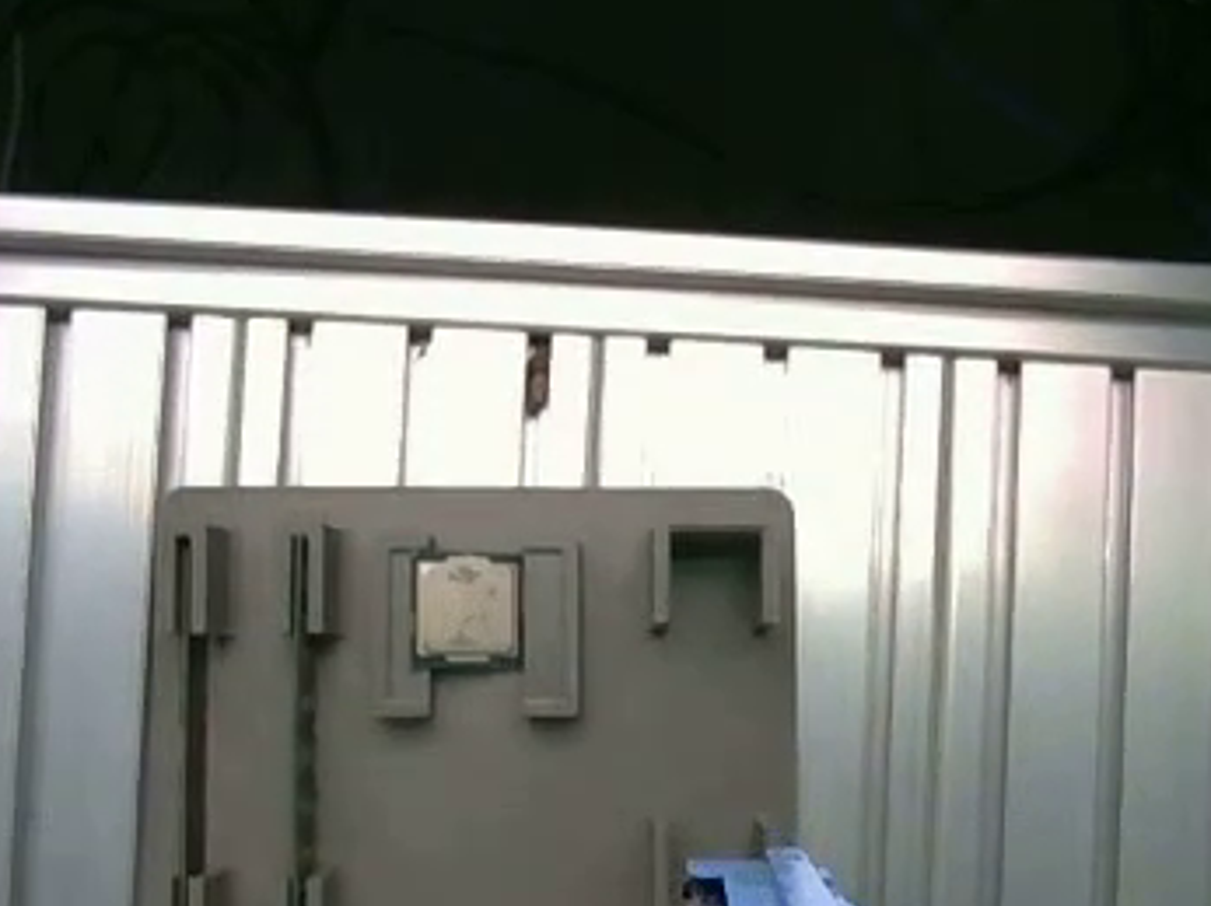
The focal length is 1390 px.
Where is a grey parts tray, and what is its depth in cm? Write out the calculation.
Pixel: (456, 718)
Edges: (141, 855), (694, 855)
Size in pixels = 694 - 141 = 553 px
True size: about 17.7 cm
Depth = focal length * true size / size in pixels = 1390 * 17.7 / 553 = 44.5 cm
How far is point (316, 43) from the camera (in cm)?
124.9
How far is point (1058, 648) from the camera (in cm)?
46.6
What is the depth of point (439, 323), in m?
0.461
